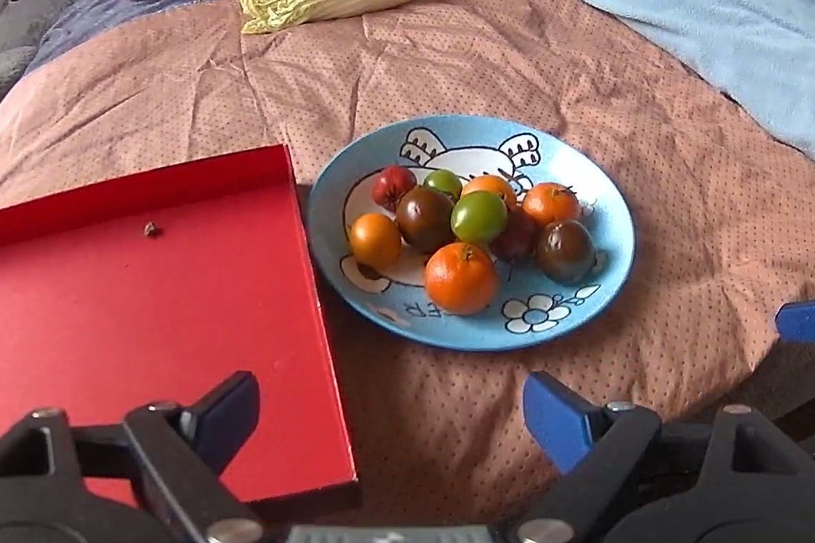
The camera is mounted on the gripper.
Question: open gripper how much for the green fruit located at (x=480, y=212) in inches?
Answer: 1.2 in.

Question: In the actual world, the green fruit located at (x=480, y=212) is how far from the shallow red tray located at (x=8, y=312) in inches?
Answer: 12.4 in.

